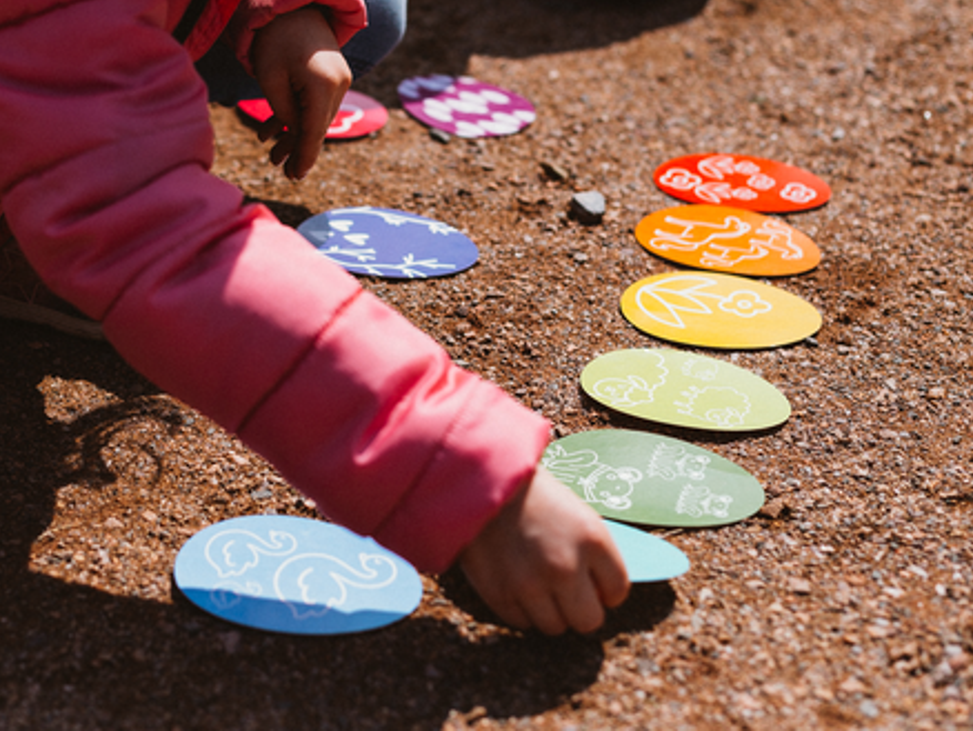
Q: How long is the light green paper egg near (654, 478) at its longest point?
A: about 133 mm
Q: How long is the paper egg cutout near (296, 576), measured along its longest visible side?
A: about 137 mm
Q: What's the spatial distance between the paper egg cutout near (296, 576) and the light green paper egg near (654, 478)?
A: about 226 mm
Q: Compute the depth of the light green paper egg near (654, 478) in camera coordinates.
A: about 1005 mm
